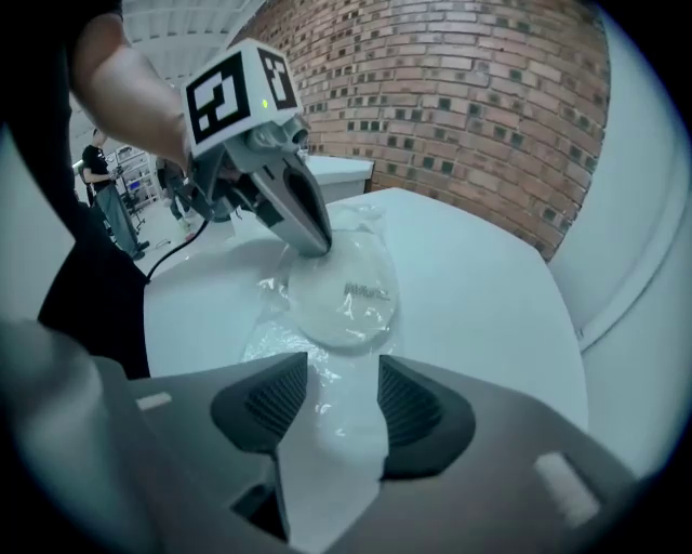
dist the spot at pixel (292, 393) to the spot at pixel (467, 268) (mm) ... 292
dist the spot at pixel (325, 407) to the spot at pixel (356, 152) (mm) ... 927
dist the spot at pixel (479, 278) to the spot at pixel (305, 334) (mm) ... 266
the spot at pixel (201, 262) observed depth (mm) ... 195
